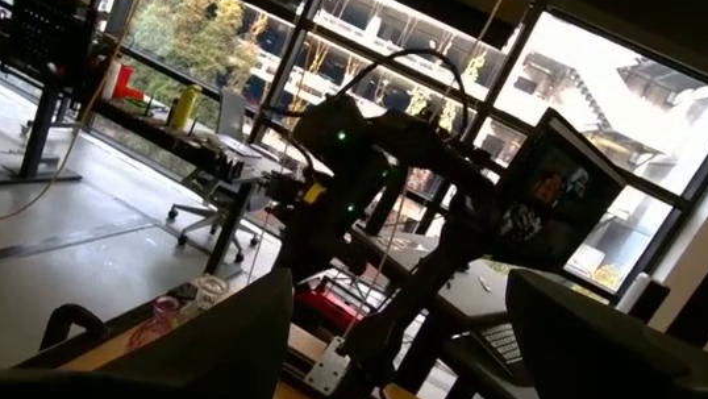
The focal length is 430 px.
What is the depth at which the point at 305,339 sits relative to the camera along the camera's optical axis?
2.803 ft

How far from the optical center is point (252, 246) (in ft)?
9.80

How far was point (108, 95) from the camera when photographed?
6.666ft

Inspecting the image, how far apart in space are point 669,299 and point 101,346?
11.175ft

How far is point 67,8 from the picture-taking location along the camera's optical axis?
185.1 cm

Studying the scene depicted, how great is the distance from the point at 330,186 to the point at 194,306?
0.33 meters

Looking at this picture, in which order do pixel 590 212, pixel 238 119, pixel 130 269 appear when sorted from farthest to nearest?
pixel 238 119 > pixel 130 269 > pixel 590 212

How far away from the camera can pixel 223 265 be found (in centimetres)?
256.1

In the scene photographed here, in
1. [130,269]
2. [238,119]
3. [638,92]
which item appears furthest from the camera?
[638,92]

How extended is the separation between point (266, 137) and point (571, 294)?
346.1 cm

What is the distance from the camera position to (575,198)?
1.11 meters

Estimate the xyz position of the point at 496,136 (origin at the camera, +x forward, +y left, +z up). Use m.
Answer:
(3.186, -1.069, 0.472)

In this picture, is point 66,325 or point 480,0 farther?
point 480,0

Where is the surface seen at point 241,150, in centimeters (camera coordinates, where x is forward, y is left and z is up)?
(227.5, 59.7, 25.7)

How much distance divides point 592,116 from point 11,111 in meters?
4.34

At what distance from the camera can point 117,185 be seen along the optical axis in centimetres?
298.2

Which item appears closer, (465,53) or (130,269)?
(130,269)

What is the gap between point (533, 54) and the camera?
10.131ft

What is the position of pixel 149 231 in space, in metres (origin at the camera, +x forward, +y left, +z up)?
(2.607, 1.253, -0.194)

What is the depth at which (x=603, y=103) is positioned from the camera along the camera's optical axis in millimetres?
3065

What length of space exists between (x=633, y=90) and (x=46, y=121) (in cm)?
378.3

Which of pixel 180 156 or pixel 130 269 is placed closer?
pixel 180 156

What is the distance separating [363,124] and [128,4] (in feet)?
11.83
